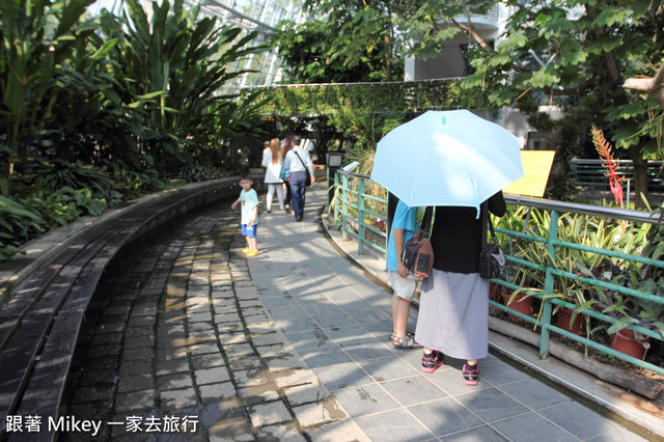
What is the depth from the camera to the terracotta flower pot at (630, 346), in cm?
326.2
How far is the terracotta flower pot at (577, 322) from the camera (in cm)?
365.6
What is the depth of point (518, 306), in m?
4.023
